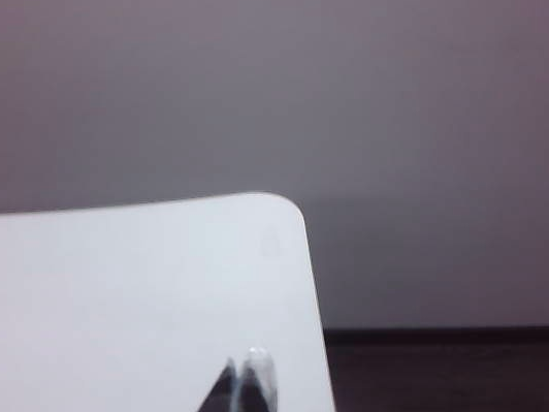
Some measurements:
Query: Quick one: how much further out is the spot at pixel column 305, row 115 than the spot at pixel column 275, row 228? In mm, please. Roughly is fine. Answer in a sentence.
Result: My estimate is 330 mm.
Query: does the spot at pixel column 299, row 231 sit further than 940 mm away from the lens
True or false?
Result: False.
Query: If you measured from the camera, would the spot at pixel column 365, row 339 or the spot at pixel column 293, row 261 be closer? Tell me briefly.
Result: Should be the spot at pixel column 293, row 261.
